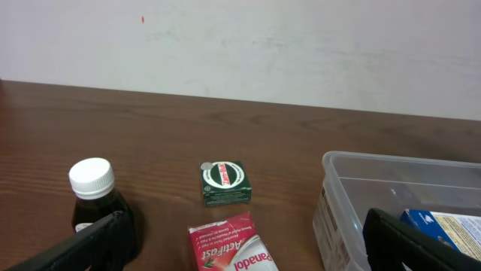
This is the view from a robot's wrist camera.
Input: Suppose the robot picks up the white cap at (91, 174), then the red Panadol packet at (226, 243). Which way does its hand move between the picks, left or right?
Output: Right
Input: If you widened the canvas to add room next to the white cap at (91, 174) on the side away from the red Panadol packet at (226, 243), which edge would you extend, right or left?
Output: Left
